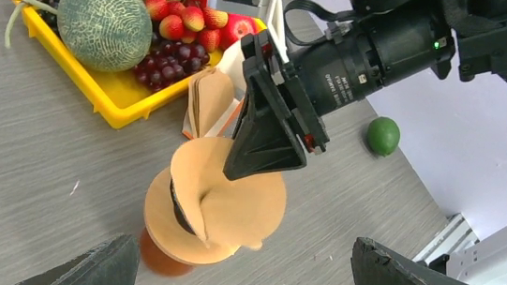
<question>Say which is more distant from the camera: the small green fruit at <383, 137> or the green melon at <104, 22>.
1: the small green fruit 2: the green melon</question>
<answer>1</answer>
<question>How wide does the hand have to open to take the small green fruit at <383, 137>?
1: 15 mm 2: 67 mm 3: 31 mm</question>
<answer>2</answer>
